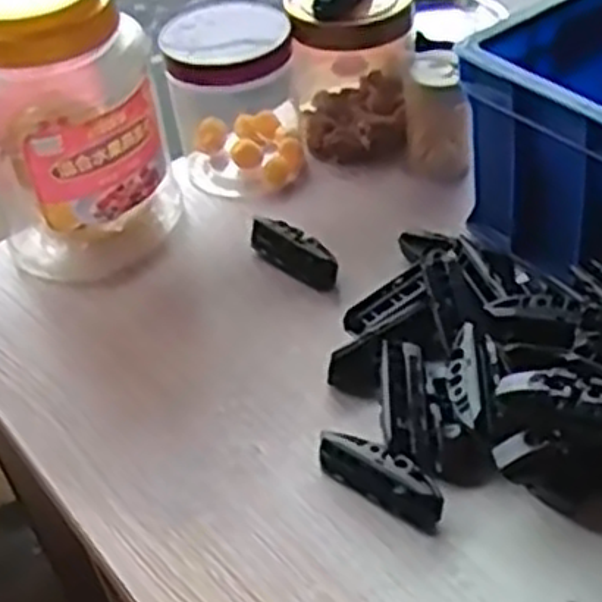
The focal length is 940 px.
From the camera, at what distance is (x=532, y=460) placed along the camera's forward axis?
0.419 metres

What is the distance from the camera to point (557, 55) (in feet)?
1.833

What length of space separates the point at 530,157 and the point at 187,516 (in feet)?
0.870

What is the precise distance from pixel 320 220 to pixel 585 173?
20.9 cm

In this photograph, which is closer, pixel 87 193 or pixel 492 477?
pixel 492 477

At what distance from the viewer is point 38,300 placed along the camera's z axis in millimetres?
590

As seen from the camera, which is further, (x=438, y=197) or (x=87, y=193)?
(x=438, y=197)

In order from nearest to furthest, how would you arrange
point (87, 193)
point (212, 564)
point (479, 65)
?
point (212, 564)
point (479, 65)
point (87, 193)

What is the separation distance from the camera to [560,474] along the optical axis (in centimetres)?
42.1

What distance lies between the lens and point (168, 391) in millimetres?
535

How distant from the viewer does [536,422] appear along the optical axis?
1.368 ft

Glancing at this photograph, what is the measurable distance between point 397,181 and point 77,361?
0.824 feet

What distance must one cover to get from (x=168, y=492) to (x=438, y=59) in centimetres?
34.2

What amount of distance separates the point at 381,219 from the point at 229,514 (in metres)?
0.259

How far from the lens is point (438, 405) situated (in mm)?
468

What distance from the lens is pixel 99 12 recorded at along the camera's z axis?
20.65 inches

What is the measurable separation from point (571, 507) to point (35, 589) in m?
0.950

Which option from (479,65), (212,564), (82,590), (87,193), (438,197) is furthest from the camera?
(82,590)

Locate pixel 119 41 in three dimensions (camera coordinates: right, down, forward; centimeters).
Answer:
(-10.2, -14.6, 54.3)

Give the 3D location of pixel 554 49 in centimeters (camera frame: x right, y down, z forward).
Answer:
(14.9, -14.8, 55.4)

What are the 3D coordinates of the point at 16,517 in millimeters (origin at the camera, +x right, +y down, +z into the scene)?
(-394, 301, 1303)

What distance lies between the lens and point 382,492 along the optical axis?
44.9cm

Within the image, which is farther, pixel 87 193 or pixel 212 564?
pixel 87 193
